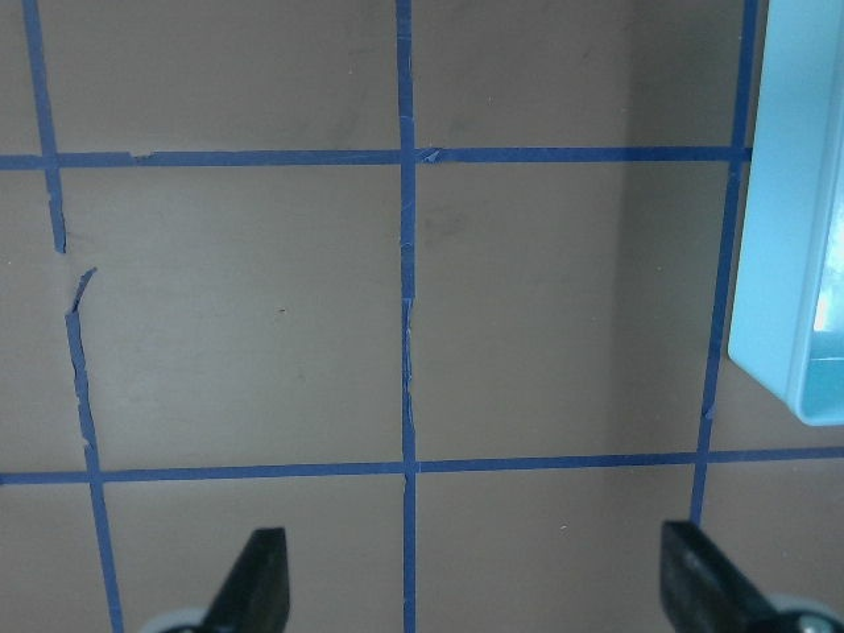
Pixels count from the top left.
* **lateral correction for the blue tape grid at column 409, row 154:** Left
* **forward reach from the jaw tips to the blue tape grid at column 409, row 154:** 29 centimeters
* **tool-frame up/down offset to the blue tape grid at column 409, row 154:** Up by 14 centimeters
